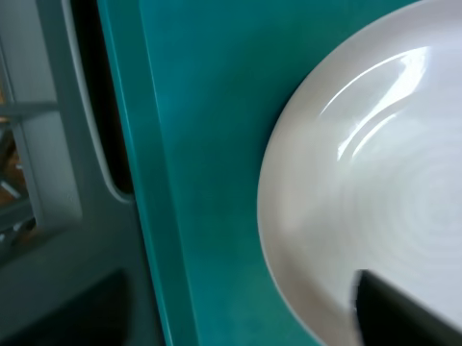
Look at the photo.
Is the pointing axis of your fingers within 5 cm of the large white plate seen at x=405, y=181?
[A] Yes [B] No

B

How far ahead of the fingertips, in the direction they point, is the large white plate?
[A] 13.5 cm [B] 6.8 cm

B

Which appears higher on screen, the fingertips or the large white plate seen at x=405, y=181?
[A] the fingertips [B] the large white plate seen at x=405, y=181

B

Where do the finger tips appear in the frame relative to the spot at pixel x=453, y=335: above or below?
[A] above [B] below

A

